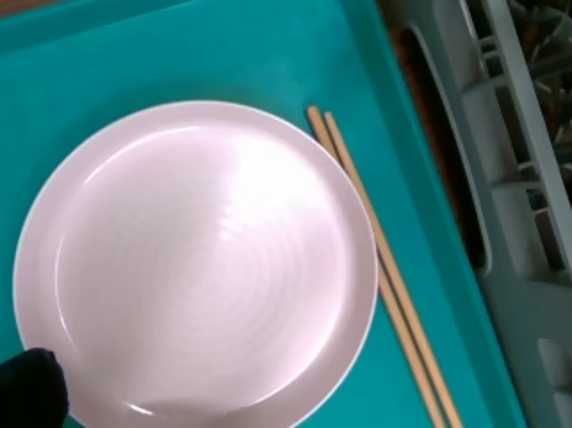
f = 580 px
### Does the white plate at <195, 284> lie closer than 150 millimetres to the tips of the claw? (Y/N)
N.

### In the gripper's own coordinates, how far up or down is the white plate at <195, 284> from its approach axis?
121 millimetres down.

